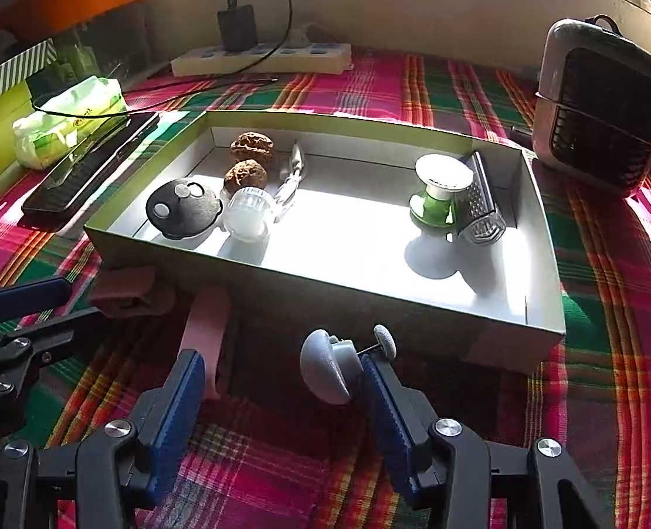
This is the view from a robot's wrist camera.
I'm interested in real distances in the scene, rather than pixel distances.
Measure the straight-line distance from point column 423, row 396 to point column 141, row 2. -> approximately 68.5cm
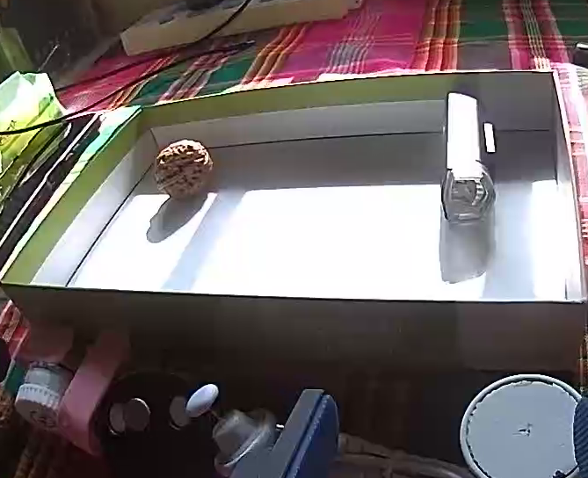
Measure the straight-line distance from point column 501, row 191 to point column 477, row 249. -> approximately 3.8cm
